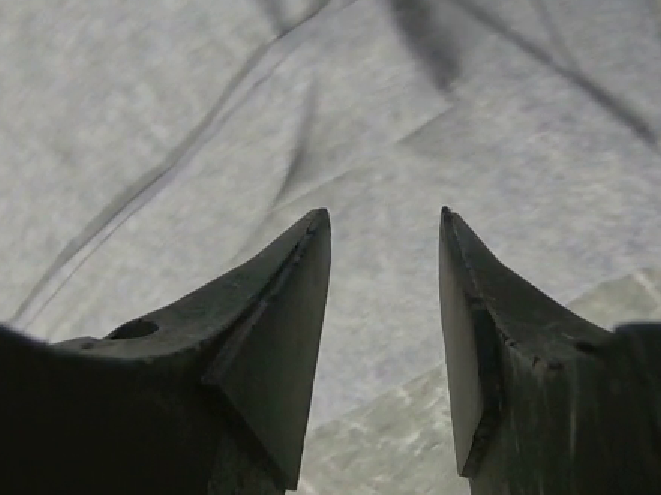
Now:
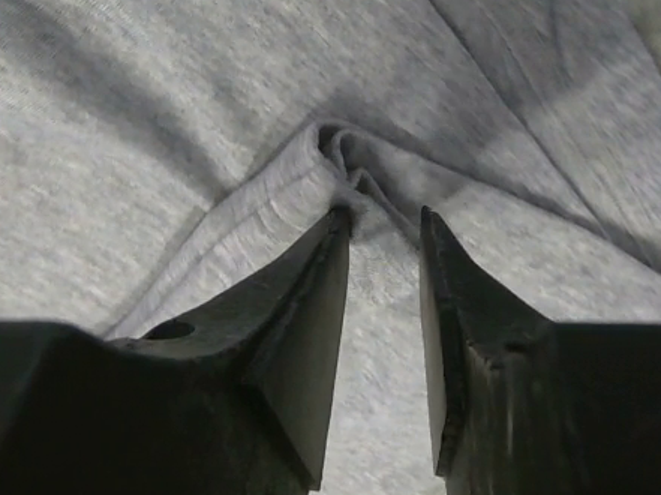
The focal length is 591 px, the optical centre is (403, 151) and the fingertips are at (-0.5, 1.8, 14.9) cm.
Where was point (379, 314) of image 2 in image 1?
[398, 148]
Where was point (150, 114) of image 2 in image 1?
out of view
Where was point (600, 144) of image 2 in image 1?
[577, 2]
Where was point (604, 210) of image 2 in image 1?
[582, 64]
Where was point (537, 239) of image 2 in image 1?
[529, 82]
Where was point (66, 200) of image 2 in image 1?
[156, 34]
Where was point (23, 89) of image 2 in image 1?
out of view
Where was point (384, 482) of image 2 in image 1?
[379, 369]
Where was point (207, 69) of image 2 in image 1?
out of view
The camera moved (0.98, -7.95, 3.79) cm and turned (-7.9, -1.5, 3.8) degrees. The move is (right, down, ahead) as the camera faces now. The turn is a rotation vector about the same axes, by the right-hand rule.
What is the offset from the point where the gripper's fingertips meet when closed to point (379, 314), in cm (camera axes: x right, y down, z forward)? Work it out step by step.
Same point in image 1: (398, 148)
Lens distortion: small
Without the rotation = (398, 148) rotated by (7.9, 1.5, -3.8) degrees = (411, 66)
Disparity in y = 66 − 314 = -248 px
Pixels from centre = 66 − 151 = -85 px
Depth = (focal length × move down − pixels from centre × move ahead) ÷ disparity = (591 × (-7.95) − (-85) × 3.79) ÷ (-248) = (-4698.45 − (-322.15)) ÷ (-248) = -4376.3 ÷ (-248) = 17.6 cm
Right of the camera = (x − centre x) × depth ÷ focal length = (379 − 403) × 17.6 ÷ 591 = -0.7 cm
Down from the camera = (y − centre y) × depth ÷ focal length = (314 − 151) × 17.6 ÷ 591 = 4.9 cm
From the fingertips = (right, down, depth) − fingertips = (-0.7, 4.9, 17.6) − (-0.5, 1.8, 14.9) = (-0.2, 3.1, 2.7) cm
If I closed now, would that point be between the fingertips? no
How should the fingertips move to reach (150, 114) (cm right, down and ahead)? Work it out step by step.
Same point in image 1: out of view, so can't triangulate
Estimated depth ≈ 14.7 cm
Right of the camera = (x − centre x) × depth ÷ focal length = (150 − 403) × 14.7 ÷ 591 = -6.3 cm
Down from the camera = (y − centre y) × depth ÷ focal length = (114 − 151) × 14.7 ÷ 591 = -0.9 cm
From the fingertips = (right, down, depth) − fingertips = (-6.3, -0.9, 14.7) − (-0.5, 1.8, 14.9) = (-5.8, -2.7, -0.2) cm
If I closed now, would that point be between the fingertips? no
